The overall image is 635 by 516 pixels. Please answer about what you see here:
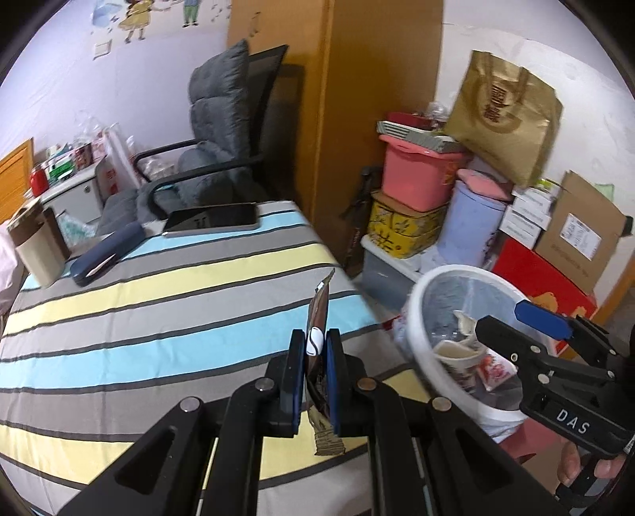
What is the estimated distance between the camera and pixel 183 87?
0.785 m

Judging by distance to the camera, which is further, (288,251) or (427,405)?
(288,251)

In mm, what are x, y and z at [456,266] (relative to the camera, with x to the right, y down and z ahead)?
(211, -9, 318)

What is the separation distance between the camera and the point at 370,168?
0.715 meters

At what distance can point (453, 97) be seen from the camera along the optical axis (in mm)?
616

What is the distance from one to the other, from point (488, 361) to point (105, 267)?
1.842 ft

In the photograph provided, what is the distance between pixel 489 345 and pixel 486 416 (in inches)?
4.11

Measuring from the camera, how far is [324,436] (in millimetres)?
92

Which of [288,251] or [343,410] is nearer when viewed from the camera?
[343,410]

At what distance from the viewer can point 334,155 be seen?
618 millimetres

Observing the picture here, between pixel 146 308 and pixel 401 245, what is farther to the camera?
pixel 401 245

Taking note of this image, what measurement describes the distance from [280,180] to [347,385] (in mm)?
750

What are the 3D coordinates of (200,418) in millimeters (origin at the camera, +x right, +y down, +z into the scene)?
(-36, 46, 60)

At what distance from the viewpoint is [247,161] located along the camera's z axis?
1.567ft

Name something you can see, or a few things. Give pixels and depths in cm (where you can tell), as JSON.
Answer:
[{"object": "pink tub", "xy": [417, 175], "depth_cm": 62.2}, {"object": "tablet", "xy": [212, 218], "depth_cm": 36.3}, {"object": "bin", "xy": [413, 318], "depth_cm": 24.1}, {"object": "striped table", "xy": [159, 318], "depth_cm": 22.0}, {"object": "grey cushioned chair", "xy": [222, 131], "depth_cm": 45.2}, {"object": "beige lidded cup", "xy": [38, 250]}]

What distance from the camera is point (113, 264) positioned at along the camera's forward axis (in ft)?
0.898

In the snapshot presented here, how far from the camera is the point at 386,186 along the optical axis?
0.734 meters

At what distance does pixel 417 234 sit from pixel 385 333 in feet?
1.929
